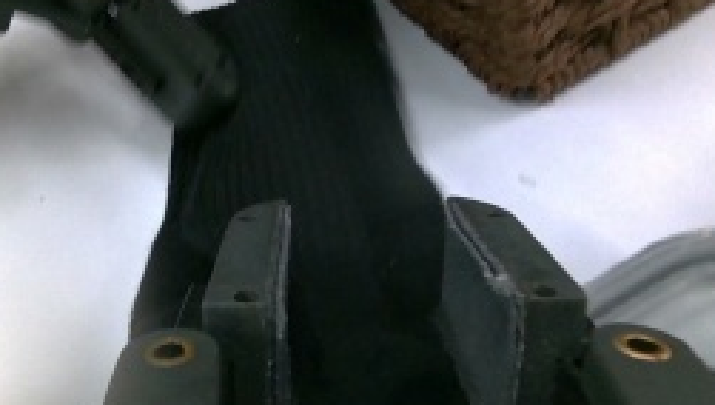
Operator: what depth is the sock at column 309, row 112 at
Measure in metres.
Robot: 0.184 m
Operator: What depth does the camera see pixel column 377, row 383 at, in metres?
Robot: 0.109 m
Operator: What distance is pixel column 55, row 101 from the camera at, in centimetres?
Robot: 23.3 cm
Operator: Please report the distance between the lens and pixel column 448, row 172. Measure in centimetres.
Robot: 17.3 cm
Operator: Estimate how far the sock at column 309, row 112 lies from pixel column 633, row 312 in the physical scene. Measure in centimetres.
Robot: 10.1 cm
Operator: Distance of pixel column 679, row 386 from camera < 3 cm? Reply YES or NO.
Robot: NO
